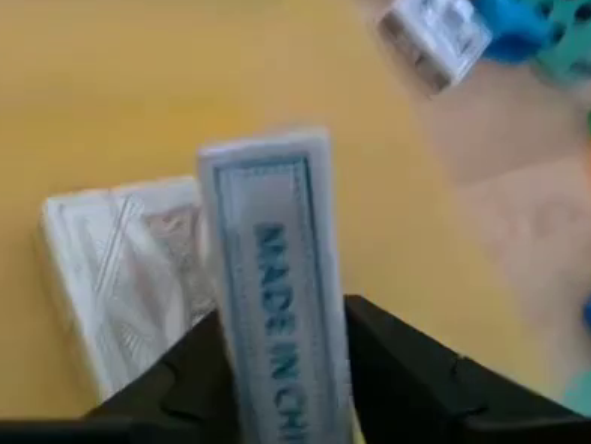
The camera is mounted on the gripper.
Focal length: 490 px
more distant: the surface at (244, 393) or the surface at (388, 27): the surface at (388, 27)
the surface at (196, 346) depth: 7.8 centimetres
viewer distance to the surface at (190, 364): 7.1 centimetres
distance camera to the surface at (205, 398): 6.2 centimetres
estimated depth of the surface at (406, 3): 32.4 centimetres
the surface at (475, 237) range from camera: 29.3 centimetres
